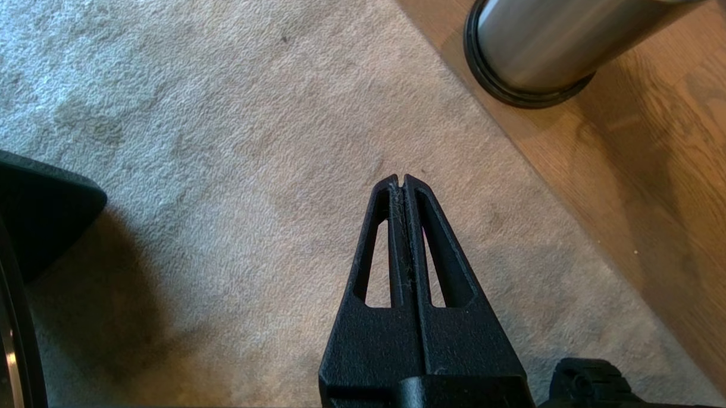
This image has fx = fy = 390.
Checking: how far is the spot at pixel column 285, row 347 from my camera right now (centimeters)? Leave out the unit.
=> 63.3
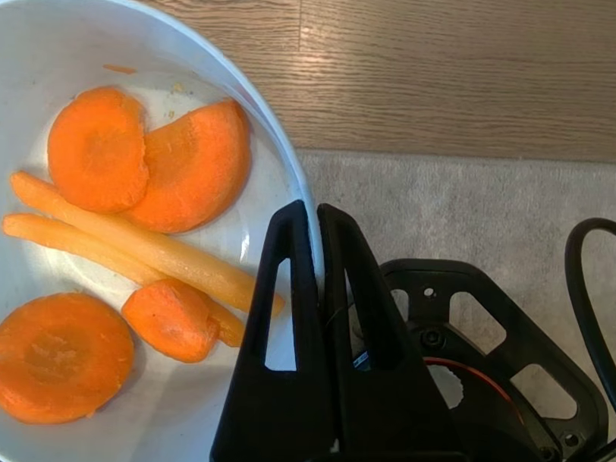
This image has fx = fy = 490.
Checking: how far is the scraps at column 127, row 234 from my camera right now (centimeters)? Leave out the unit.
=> 14.3
